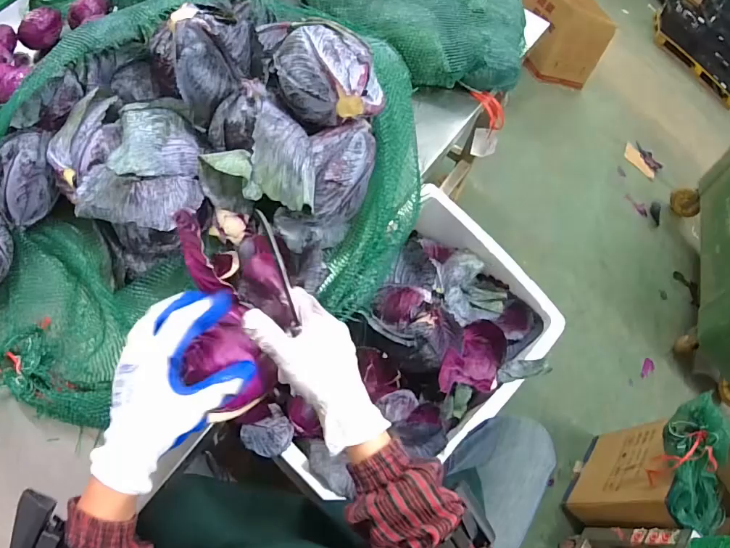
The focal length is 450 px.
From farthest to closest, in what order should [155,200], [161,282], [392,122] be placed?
[392,122] > [161,282] > [155,200]

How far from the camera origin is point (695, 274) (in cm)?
182.3

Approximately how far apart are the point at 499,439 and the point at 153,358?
0.473m

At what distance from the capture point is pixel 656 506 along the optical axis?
0.834 meters

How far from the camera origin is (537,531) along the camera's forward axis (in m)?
1.238

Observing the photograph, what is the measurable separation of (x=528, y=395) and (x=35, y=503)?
4.840ft

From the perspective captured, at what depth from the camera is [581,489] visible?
1.204 m

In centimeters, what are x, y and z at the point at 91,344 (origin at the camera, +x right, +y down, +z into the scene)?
(-31.5, 7.4, 44.2)

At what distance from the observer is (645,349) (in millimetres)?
1607

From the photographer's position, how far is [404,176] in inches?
21.85

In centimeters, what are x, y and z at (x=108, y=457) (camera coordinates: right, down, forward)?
(-19.5, 13.7, 27.9)

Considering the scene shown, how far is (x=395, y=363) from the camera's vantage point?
748 mm

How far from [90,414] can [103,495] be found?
137mm

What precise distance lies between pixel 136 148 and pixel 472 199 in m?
1.494

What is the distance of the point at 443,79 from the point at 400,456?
1.996 feet

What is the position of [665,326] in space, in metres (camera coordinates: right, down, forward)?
(1.380, 0.158, 1.679)

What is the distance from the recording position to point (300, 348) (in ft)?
1.176

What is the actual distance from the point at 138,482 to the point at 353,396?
0.192 metres

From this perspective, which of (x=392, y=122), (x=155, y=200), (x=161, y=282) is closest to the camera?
(x=155, y=200)

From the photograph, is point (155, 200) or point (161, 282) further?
point (161, 282)

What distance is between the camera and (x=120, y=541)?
10.26 inches
